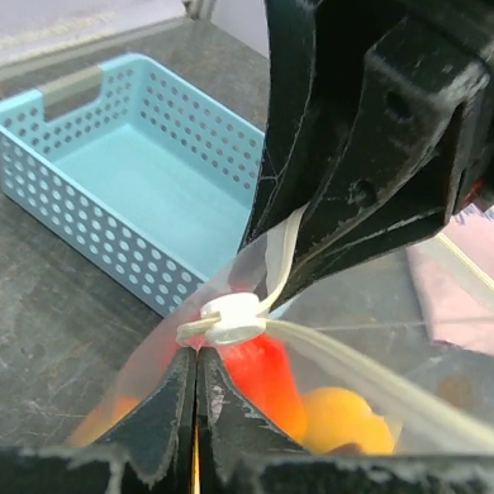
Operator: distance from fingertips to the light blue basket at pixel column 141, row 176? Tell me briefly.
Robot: 41.6 cm in a straight line.
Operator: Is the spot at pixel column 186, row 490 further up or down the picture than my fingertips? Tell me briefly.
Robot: The spot at pixel column 186, row 490 is further down in the picture.
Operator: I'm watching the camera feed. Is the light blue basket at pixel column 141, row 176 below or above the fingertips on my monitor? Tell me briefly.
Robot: The light blue basket at pixel column 141, row 176 appears above the fingertips in the camera image.
